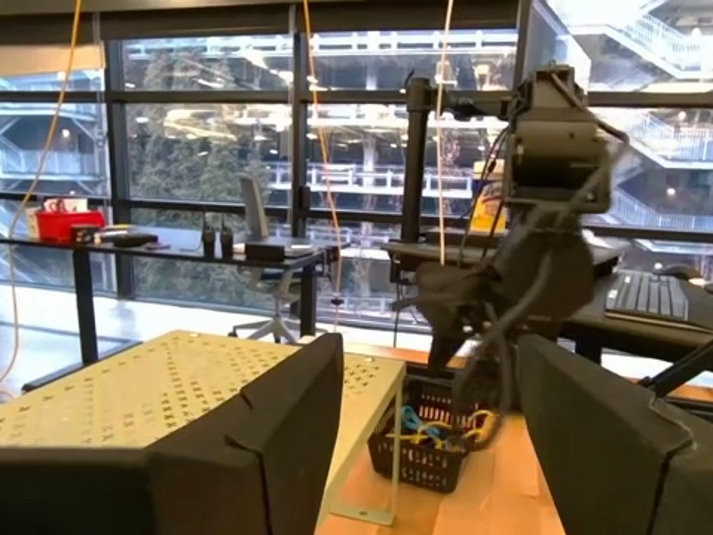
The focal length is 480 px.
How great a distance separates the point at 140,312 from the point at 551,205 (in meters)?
3.784

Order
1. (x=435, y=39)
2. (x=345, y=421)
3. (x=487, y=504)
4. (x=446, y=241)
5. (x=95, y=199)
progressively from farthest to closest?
(x=95, y=199)
(x=435, y=39)
(x=446, y=241)
(x=487, y=504)
(x=345, y=421)

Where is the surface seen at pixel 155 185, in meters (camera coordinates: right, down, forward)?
(-1.523, -0.626, 3.745)

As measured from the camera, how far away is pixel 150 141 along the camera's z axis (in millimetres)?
3707

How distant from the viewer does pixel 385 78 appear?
3211 mm

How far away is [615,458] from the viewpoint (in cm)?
6.6

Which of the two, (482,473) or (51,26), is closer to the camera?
(482,473)

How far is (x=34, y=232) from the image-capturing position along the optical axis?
8.020 feet

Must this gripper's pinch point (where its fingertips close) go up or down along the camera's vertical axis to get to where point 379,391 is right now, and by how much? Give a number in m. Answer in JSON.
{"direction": "down", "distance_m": 0.070}

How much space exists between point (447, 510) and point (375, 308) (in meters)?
3.017

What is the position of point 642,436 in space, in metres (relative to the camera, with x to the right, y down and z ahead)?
(0.038, 0.022, 0.060)

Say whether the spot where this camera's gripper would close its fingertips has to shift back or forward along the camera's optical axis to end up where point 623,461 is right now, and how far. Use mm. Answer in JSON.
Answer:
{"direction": "back", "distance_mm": 45}

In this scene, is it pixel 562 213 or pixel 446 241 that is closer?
pixel 562 213

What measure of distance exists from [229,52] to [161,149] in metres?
0.882

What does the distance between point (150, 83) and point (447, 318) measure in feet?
12.741

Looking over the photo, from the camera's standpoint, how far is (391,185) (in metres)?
3.321

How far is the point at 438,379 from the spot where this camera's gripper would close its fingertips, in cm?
53.4

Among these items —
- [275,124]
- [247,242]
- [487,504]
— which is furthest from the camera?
[275,124]

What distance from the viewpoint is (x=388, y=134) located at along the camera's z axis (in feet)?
10.733

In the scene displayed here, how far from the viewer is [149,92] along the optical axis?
3.651 m

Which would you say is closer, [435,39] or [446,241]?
[446,241]

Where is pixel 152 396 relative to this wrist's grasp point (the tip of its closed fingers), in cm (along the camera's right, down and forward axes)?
(-15.6, 6.8, 22.7)

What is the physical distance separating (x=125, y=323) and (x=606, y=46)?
3661 millimetres

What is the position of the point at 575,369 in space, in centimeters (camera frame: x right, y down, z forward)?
(3.9, 1.8, 8.3)

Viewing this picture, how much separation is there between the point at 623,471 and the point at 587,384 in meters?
0.015

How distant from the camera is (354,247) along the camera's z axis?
11.315 ft

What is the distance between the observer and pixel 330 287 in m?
2.752
